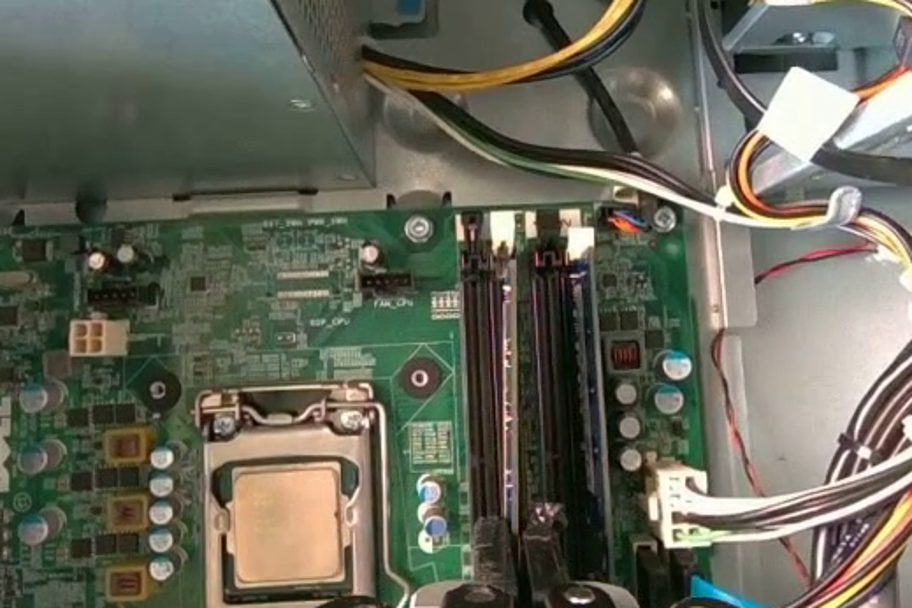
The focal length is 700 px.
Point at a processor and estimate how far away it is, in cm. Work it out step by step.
Location: (285, 524)
Edges: (281, 466), (289, 584)
Span in the image = √((289 - 281)² + (584 - 466)²) = 118 px
Real span ≈ 3.2 cm
Distance from the camera = focal length · real span / span in the image = 700 · 3.2 / 118 = 19.0 cm
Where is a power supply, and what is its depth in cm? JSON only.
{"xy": [108, 18], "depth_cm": 10.1}
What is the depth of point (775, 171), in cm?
17.3
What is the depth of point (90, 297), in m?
0.194
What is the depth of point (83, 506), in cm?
19.5
